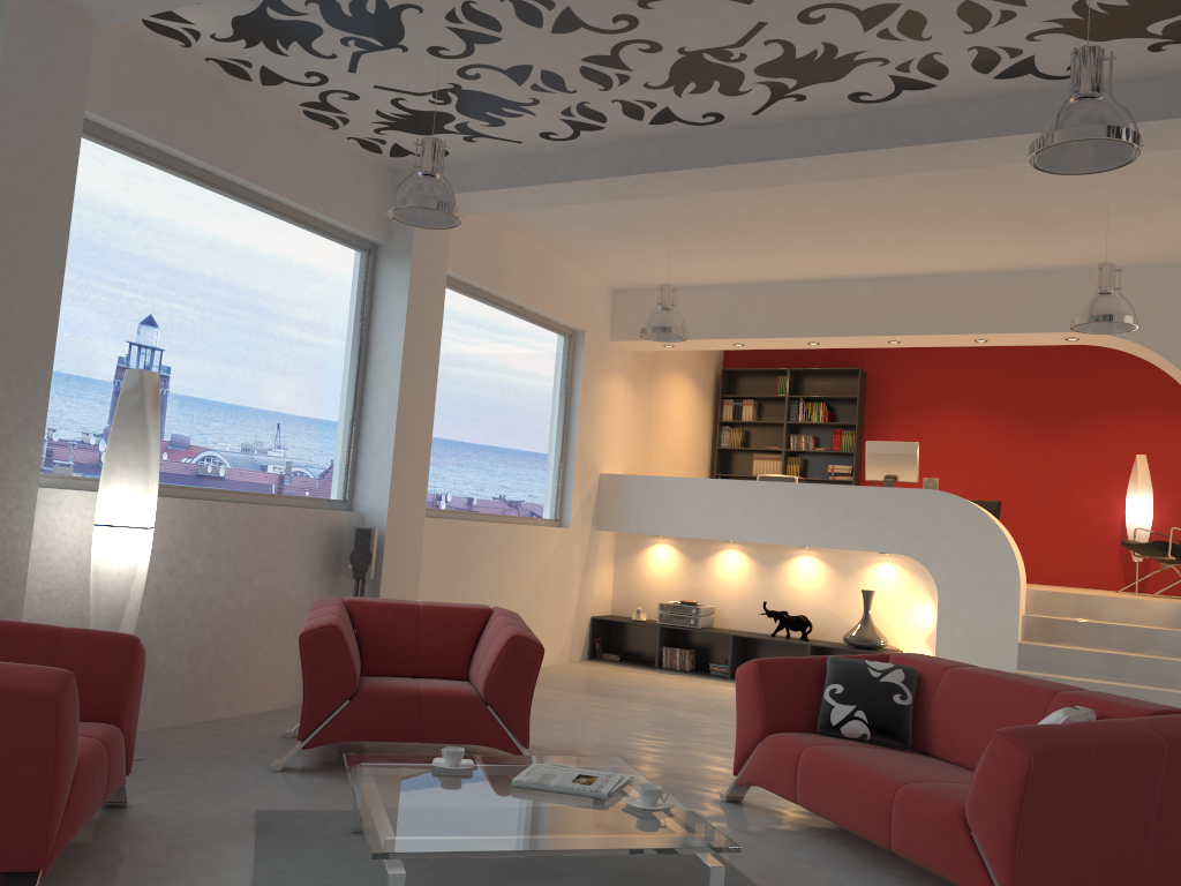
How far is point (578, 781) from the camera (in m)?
3.635
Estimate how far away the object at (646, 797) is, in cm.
343.6
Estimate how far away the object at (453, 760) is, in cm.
376.9
